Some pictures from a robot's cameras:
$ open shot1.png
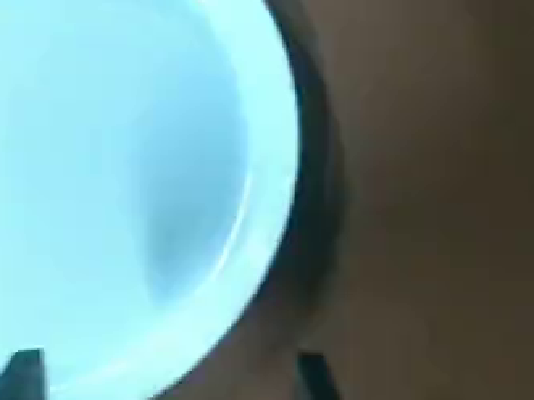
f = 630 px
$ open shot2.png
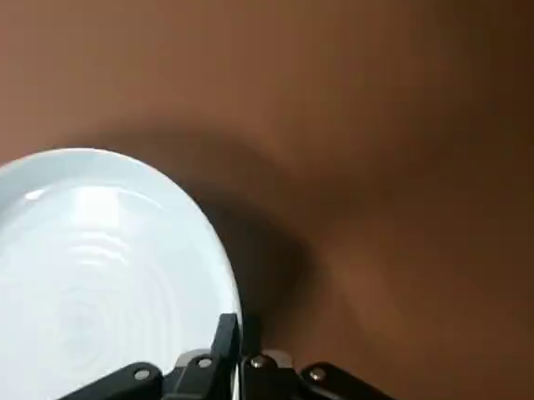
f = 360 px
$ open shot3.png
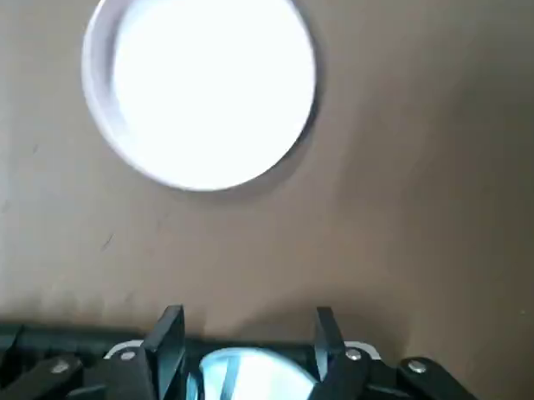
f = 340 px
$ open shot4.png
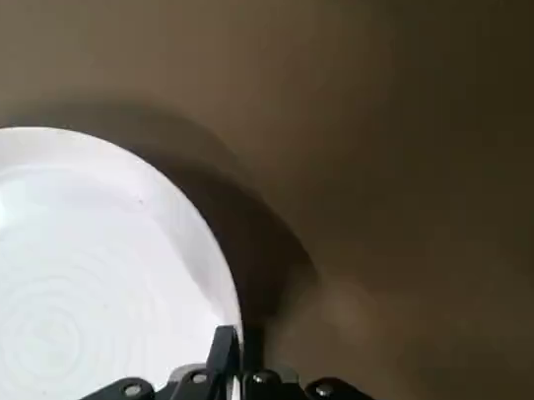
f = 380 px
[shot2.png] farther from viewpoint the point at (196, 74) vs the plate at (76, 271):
point at (196, 74)
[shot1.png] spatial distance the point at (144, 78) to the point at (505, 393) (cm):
16
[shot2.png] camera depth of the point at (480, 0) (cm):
23
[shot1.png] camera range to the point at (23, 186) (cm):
19
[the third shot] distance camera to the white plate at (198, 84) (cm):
29
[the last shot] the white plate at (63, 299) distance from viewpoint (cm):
18
